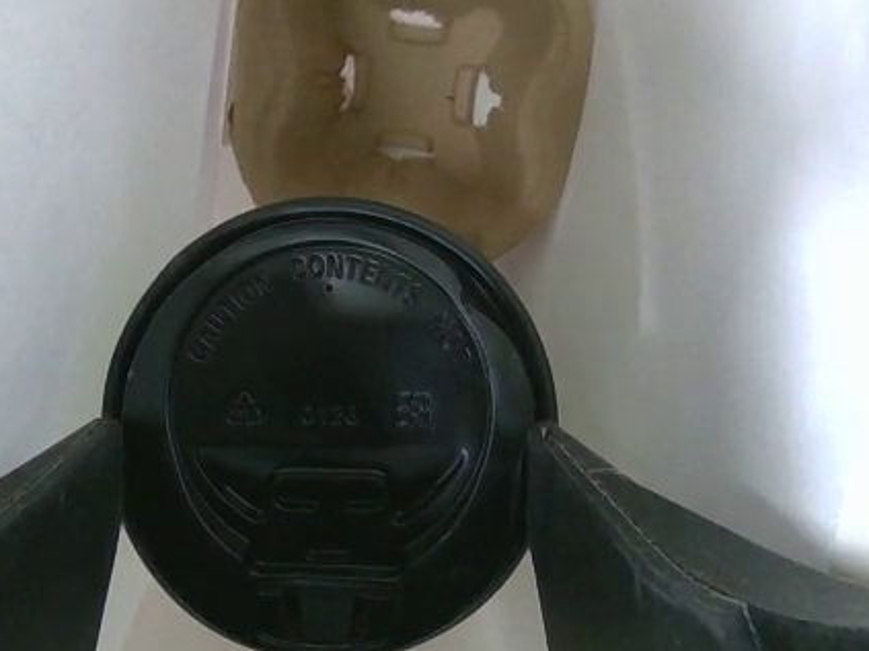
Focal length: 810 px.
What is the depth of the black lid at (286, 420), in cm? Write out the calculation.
True size ≈ 7.7 cm
Endpoints: (110, 382), (521, 472)
Size in pixels = √((521 - 110)² + (472 - 382)²) = 421 px
Depth = focal length · true size / size in pixels = 810 · 7.7 / 421 = 14.8 cm
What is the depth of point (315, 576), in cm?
14.2
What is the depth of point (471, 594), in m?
0.142
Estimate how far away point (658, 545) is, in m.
0.088
